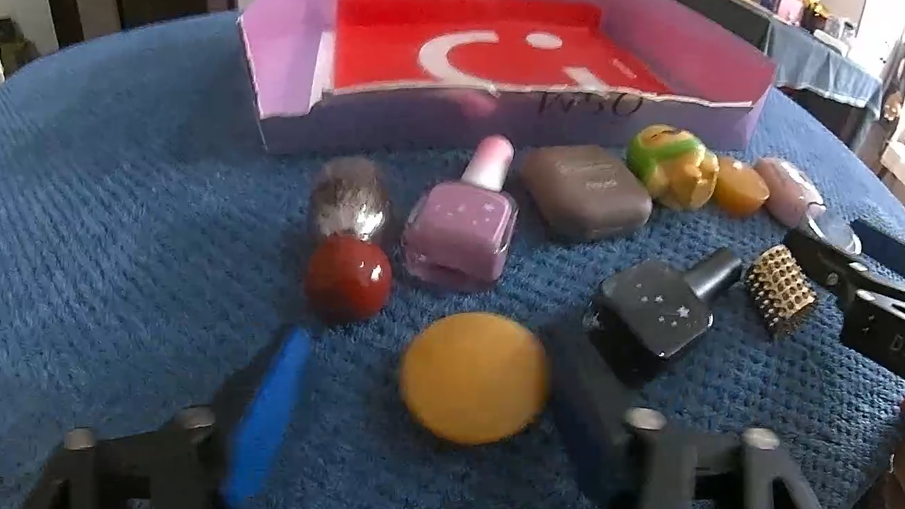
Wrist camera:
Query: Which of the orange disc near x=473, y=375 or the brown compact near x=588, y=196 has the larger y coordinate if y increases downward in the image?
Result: The orange disc.
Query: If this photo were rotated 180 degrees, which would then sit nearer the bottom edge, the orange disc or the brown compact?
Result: The brown compact.
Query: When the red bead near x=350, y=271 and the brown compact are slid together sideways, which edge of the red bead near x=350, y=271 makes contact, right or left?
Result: Right.
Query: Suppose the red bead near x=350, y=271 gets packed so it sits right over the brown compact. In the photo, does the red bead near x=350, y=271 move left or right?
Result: Right.
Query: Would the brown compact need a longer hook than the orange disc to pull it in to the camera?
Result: Yes.
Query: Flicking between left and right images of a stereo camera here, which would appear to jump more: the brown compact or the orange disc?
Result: The orange disc.
